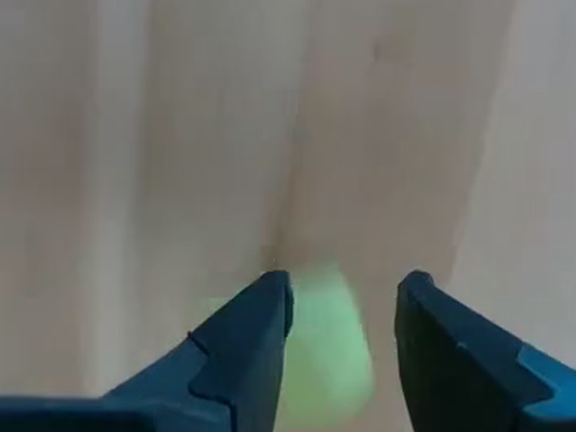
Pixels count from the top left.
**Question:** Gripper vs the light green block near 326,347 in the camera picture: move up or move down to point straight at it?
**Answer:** Down.

